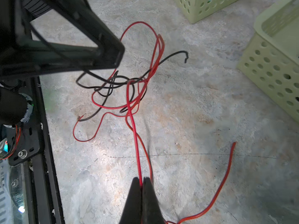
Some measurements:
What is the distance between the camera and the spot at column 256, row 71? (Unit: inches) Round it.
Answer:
Roughly 9in
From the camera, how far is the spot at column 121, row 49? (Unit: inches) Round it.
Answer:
Roughly 4in
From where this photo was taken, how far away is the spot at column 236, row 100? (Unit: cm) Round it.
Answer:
Roughly 25cm
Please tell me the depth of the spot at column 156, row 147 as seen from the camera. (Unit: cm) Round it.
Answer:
Roughly 24cm
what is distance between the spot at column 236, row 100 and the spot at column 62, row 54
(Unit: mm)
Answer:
Roughly 257mm
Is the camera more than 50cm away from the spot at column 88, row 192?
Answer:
No
